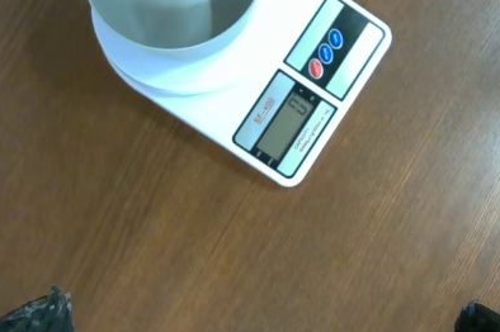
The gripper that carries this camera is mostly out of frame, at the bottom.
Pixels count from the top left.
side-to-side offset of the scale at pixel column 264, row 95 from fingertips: Left by 4 mm.
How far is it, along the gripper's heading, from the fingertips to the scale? 243 mm.
